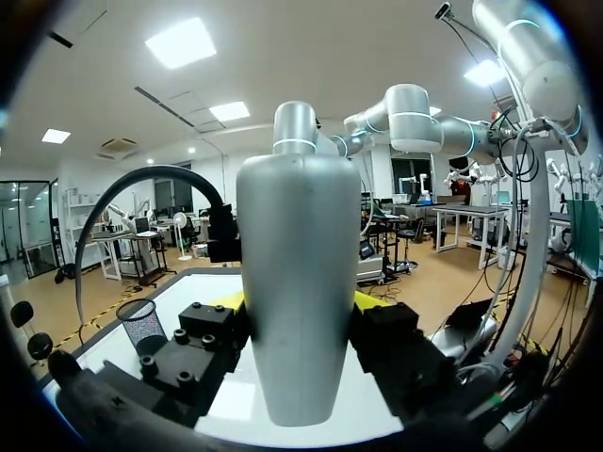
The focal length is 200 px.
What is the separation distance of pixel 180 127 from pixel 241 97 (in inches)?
58.86

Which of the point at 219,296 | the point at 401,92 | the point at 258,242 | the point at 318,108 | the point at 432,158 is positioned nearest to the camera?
the point at 258,242

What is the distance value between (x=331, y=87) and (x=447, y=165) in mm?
4334

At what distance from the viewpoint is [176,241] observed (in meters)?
4.53

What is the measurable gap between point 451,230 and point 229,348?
5393mm

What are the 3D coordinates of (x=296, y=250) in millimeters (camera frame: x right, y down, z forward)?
(-2, 11, 72)

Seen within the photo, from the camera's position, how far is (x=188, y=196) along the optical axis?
4908 mm

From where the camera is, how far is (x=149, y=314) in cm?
23.4

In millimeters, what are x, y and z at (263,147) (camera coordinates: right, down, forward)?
(-1023, -1963, 5060)

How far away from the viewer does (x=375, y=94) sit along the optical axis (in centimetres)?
262.5

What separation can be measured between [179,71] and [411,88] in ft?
7.99

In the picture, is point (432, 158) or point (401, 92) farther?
point (432, 158)

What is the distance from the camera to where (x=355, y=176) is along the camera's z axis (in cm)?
7.8

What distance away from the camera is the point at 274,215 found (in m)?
0.07

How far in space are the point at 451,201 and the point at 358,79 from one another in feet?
13.18

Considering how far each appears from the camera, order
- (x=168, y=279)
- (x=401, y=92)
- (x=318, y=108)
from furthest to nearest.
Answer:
(x=318, y=108) → (x=168, y=279) → (x=401, y=92)

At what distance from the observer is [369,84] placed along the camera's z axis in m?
2.33

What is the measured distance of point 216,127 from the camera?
3465mm

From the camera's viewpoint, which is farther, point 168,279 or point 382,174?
point 382,174

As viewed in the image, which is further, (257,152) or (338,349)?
(257,152)

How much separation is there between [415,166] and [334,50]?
4403 mm

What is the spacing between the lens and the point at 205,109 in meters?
2.64

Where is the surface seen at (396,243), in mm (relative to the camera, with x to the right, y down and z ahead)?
(1182, 292, 2270)
